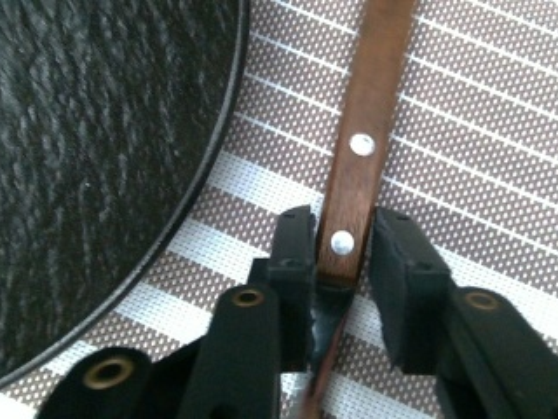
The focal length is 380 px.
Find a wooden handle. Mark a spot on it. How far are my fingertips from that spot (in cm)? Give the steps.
Where the fingertips would meet: pixel (334, 231), depth ~ 11.2 cm
Wooden handle: pixel (353, 189), depth ~ 8.8 cm
Forward = object depth - fingertip depth = 8.8 - 11.2 = -2.4 cm
Right of the fingertips ~ 0.2 cm
Down from the fingertips ~ -1.1 cm
Distance = sqrt(forward**2 + right**2 + down**2) = sqrt((-2.4)**2 + 0.2**2 + (-1.1)**2) = 2.6 cm
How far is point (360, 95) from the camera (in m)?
0.090
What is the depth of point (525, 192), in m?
0.114
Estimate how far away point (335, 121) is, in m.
0.118
